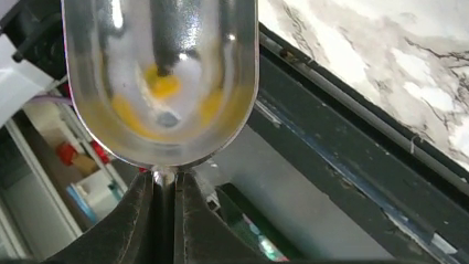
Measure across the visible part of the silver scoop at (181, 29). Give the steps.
Actual size ~ 5.6 cm
Edge pixels: (65, 33), (256, 28)
Apparent size = sqrt((256 - 65)**2 + (33 - 28)**2) = 191 px
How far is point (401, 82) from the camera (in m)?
0.236
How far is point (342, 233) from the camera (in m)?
0.435
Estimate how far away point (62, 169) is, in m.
2.484
